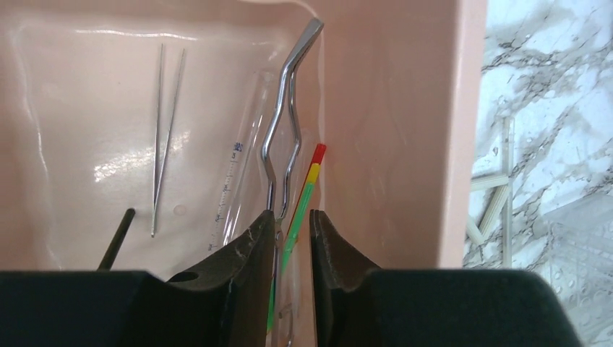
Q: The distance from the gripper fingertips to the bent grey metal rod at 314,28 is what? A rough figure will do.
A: 9 cm.
